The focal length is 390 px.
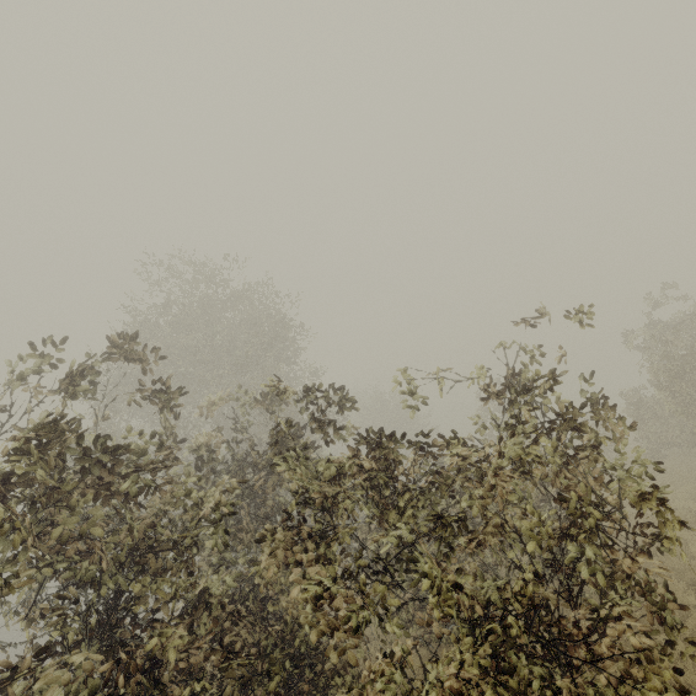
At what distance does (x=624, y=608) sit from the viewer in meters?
3.54

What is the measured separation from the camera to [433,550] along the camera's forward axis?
371 inches

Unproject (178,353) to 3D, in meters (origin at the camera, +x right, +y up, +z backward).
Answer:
(-7.91, -0.32, -18.89)

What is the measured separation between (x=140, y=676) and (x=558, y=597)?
491 centimetres

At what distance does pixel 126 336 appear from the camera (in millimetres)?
6073

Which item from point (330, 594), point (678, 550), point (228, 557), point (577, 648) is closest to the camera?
point (330, 594)

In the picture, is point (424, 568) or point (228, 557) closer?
point (424, 568)

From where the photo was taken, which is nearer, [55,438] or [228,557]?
[55,438]

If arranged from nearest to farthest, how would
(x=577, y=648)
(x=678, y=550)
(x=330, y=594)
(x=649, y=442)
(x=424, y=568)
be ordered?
(x=424, y=568), (x=330, y=594), (x=577, y=648), (x=678, y=550), (x=649, y=442)

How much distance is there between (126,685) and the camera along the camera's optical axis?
4216mm

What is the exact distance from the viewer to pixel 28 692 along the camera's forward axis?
4.41 meters

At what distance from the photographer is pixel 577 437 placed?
501 cm

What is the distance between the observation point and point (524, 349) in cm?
566

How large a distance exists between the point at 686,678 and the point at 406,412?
98.3 feet

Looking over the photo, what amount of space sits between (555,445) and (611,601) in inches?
70.5

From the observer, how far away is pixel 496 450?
4.59 metres

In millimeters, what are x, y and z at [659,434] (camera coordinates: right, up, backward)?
(15419, -4328, -18605)

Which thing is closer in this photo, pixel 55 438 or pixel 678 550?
pixel 55 438

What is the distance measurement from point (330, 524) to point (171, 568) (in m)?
2.02

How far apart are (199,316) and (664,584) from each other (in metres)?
18.4

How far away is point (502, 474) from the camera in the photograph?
3.87 meters

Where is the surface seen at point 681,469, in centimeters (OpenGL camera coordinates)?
(1453, -531, -1629)

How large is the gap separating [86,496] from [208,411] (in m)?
4.29
